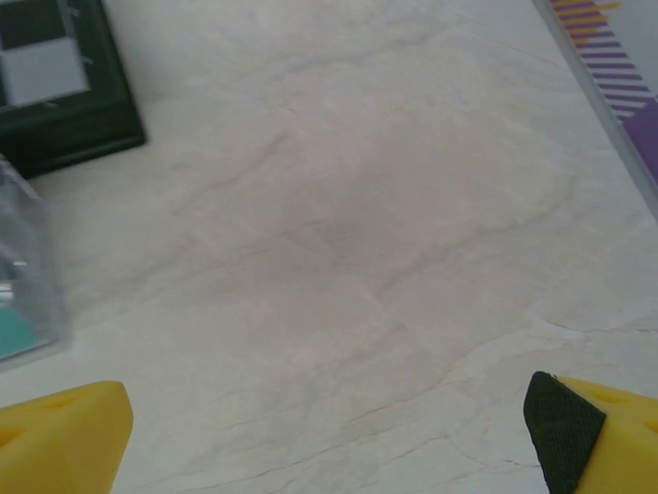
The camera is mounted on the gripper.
Going straight from the spot at pixel <574, 112> to the black-and-grey chessboard near <62, 94> covers 350 mm.
Seen from the camera, the black-and-grey chessboard near <62, 94> lies at a depth of 228 mm.
The spot at pixel <562, 226> has a depth from the camera of 272 mm.
The spot at pixel <385, 105> sits 294 mm from the camera.
Measured from the camera, the spot at pixel <134, 167> is 261 mm away.
Measured point to point, the spot at pixel <134, 167> and the spot at pixel <416, 141> are 192 mm apart.
The range from the camera to the spot at pixel <574, 112> is 306 mm.
Measured from the camera, the spot at pixel <622, 186> is 287 mm away.
